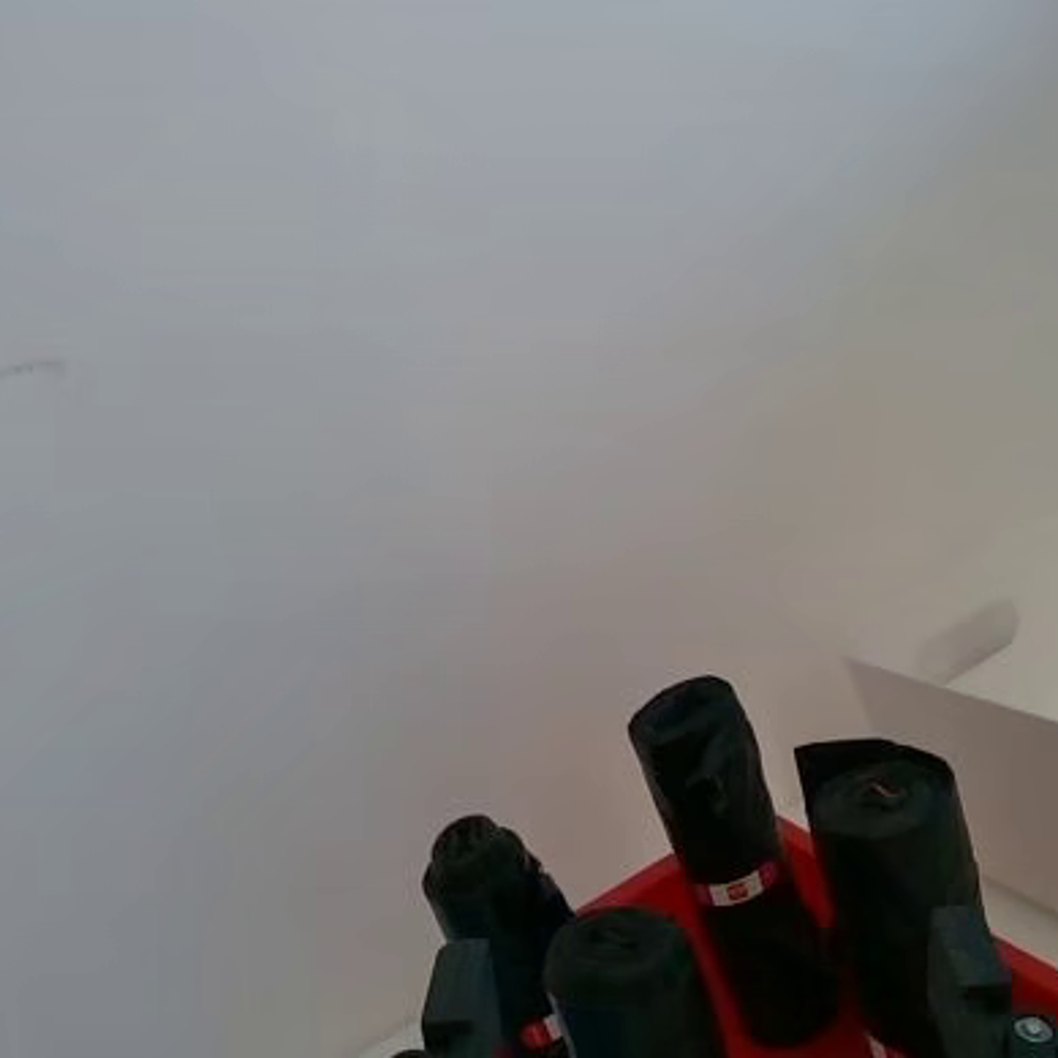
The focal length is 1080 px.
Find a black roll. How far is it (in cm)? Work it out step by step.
Pixel: (692, 732)
Opposite edges: (692, 880), (781, 847)
Size in pixels = √((781 - 692)² + (880 - 847)²) = 95 px
Actual size ≈ 3.8 cm
Distance = focal length × actual size / size in pixels = 1080 × 3.8 / 95 = 43.2 cm
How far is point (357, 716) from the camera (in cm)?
50.3
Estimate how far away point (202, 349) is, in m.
0.445
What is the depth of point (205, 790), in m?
0.476
